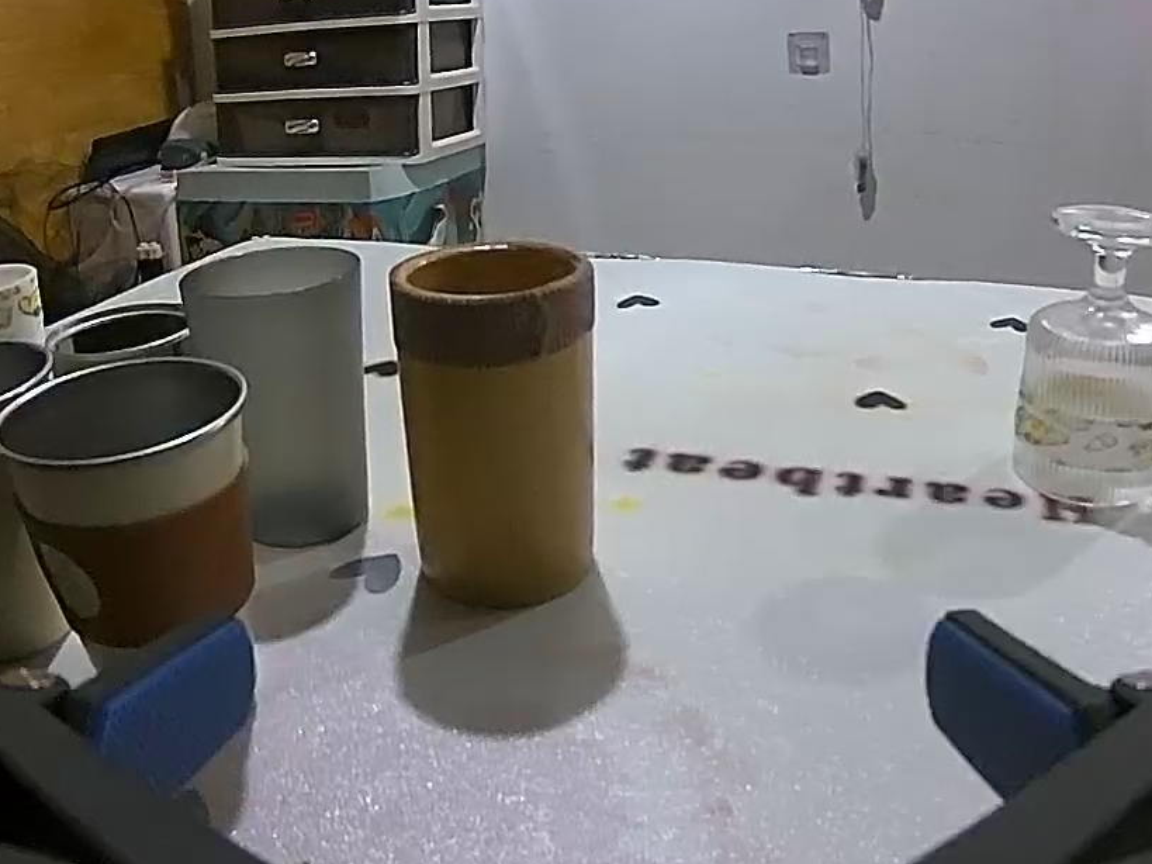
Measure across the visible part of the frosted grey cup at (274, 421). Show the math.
Actual size ≈ 12.8 cm
Endpoints: (270, 247), (278, 545)
Apparent size = √((278 − 270)² + (545 − 247)²) = 298 px
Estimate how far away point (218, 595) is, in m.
0.31
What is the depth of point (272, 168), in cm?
130.0
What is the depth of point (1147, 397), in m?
0.42
